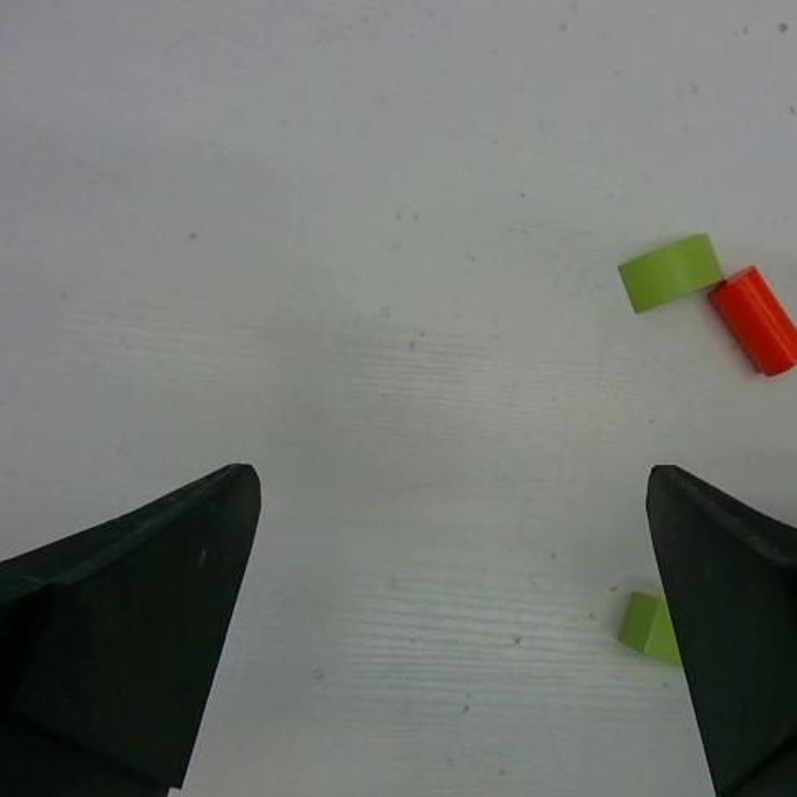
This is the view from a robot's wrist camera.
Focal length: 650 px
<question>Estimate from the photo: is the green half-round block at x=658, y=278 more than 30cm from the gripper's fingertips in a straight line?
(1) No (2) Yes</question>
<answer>1</answer>
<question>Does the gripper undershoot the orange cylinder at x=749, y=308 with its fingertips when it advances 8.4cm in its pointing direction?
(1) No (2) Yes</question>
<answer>2</answer>
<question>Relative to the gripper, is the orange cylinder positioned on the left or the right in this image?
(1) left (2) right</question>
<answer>2</answer>
